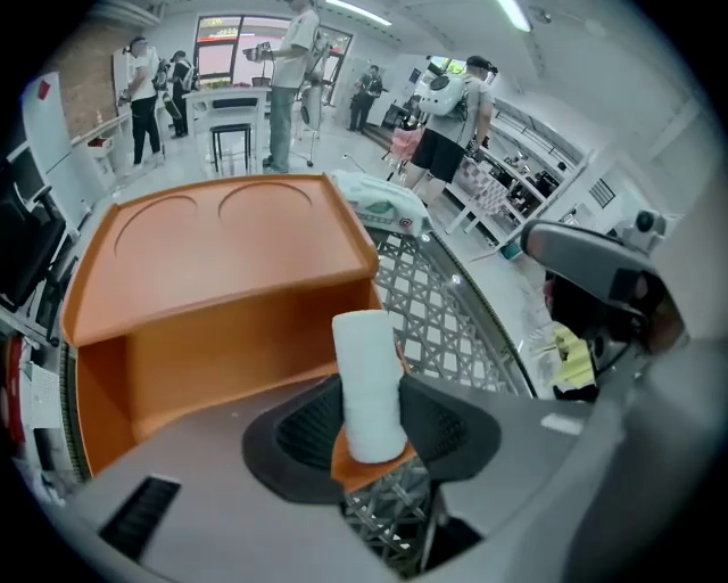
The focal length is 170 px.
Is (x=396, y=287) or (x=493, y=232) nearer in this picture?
(x=396, y=287)

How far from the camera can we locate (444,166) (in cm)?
131.7

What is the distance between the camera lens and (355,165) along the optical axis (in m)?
2.033

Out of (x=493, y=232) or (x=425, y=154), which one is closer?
(x=425, y=154)

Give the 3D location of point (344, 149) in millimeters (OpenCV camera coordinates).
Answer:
(-375, -2256, 2280)

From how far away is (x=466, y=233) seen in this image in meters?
2.052

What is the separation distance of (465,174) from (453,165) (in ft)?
0.754

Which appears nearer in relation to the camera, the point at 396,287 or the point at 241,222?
the point at 241,222

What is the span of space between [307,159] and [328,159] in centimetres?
28.8

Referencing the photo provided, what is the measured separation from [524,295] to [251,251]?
113.76 inches

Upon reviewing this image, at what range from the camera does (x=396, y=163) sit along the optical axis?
8.650 ft

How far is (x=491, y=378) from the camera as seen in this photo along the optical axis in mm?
218

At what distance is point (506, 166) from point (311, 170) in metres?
2.547

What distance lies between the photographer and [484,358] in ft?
0.765

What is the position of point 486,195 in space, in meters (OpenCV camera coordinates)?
(1.159, -0.928, 1.347)

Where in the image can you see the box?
[215, 285]

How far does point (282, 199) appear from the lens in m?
0.136

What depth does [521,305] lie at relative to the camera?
67.58 inches

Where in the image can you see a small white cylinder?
(369, 387)
